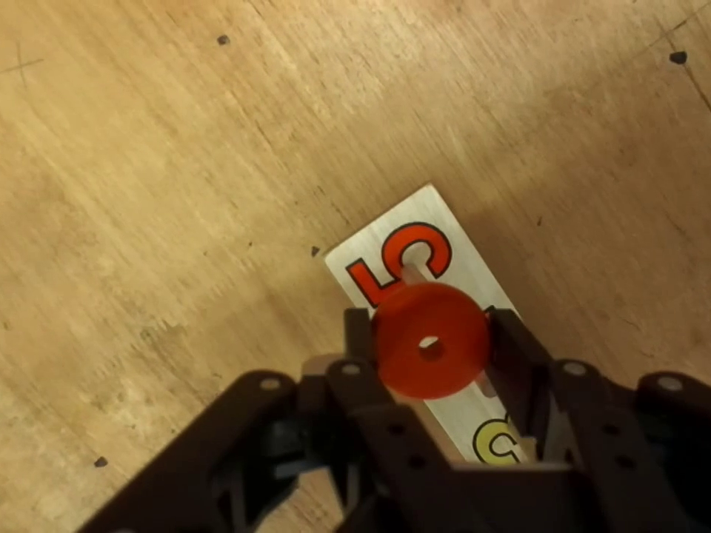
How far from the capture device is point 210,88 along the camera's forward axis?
8.65 inches

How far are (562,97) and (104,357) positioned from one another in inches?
8.87

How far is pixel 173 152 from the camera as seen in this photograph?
0.736ft

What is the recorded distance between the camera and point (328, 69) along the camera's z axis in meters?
0.219

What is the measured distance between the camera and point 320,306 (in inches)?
9.33

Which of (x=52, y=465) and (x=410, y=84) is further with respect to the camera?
(x=52, y=465)

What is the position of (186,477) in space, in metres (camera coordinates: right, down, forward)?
(-0.028, 0.035, 0.089)

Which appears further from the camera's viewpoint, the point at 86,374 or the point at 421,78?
the point at 86,374

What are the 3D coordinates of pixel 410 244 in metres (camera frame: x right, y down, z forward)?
(0.023, -0.009, 0.231)

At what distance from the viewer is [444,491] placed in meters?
0.080

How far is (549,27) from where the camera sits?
21.7 centimetres

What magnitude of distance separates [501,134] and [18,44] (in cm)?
20.0

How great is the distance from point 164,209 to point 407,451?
0.569 ft

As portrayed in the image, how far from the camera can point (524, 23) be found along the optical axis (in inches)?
8.53

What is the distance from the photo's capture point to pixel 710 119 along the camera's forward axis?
224 millimetres

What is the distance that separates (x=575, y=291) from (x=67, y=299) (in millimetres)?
222
